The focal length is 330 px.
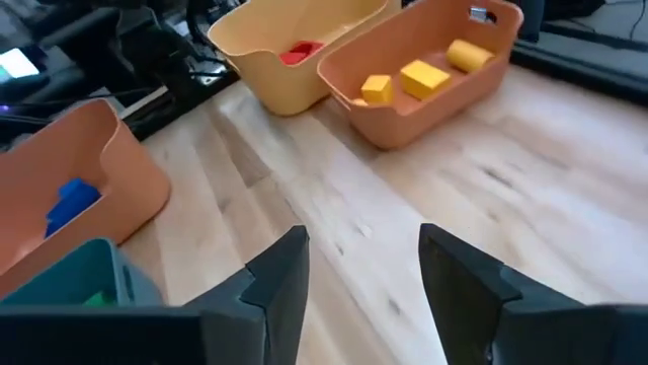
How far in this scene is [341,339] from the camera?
0.268 m

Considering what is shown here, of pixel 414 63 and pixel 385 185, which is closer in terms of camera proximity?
pixel 385 185

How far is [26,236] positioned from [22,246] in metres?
0.015

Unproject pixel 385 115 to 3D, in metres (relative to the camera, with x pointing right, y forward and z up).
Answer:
(0.056, 0.323, 0.069)

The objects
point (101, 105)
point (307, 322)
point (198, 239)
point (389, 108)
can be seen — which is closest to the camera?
point (307, 322)

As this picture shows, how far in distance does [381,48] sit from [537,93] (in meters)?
0.192

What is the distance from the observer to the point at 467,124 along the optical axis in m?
0.367

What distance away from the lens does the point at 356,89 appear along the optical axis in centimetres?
44.3

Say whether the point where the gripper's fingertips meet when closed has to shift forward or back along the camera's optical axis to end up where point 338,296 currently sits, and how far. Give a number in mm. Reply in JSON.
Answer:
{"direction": "forward", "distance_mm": 182}

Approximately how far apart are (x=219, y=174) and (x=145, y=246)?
0.431ft

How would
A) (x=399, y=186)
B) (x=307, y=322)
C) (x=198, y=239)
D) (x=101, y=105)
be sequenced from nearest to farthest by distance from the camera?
(x=307, y=322) < (x=399, y=186) < (x=198, y=239) < (x=101, y=105)

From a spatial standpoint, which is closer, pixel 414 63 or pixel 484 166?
pixel 484 166

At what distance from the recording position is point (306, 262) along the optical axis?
0.098m

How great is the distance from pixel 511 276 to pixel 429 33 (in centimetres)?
44.7

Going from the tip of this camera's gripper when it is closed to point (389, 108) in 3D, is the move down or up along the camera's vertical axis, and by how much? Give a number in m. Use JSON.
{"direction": "up", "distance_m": 0.092}

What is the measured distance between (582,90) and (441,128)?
0.145 meters

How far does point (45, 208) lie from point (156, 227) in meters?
0.205

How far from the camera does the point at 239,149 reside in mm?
483

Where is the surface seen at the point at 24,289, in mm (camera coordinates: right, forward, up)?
(-299, 320, -103)

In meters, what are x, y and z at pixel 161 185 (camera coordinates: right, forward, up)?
(-0.230, 0.451, 0.000)

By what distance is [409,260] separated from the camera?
29.0 cm

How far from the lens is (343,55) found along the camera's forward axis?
1.358 ft

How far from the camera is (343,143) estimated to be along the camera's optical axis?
1.365 feet

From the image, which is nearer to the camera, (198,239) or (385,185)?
(385,185)

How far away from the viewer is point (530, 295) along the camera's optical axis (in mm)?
62

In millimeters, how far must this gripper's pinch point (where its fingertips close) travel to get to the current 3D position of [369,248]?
208

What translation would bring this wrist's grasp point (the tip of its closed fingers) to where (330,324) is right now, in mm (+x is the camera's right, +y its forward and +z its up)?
(-8, 169, -100)
